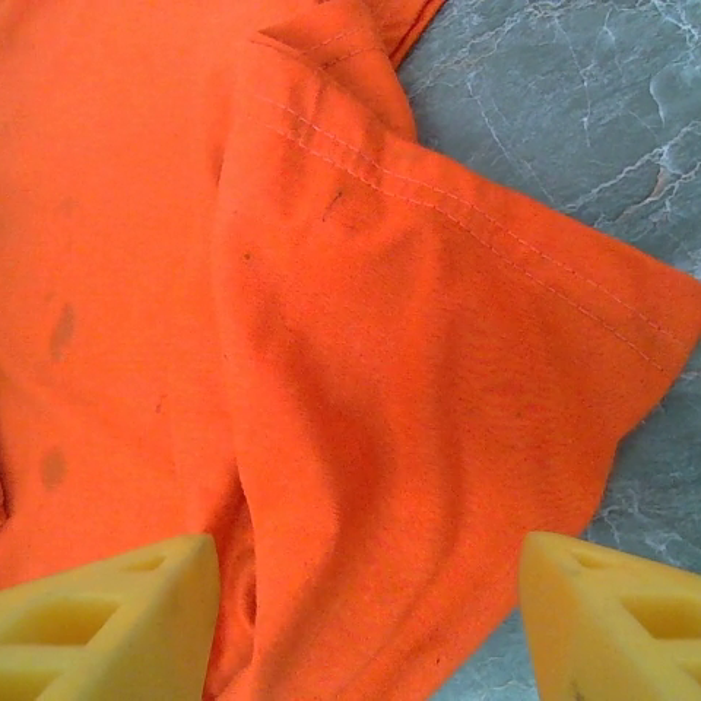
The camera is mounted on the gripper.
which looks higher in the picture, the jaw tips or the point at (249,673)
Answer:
the jaw tips
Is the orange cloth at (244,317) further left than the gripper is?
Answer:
yes
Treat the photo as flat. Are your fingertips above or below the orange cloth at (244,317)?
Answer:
below
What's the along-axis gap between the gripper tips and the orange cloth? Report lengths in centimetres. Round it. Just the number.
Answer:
6
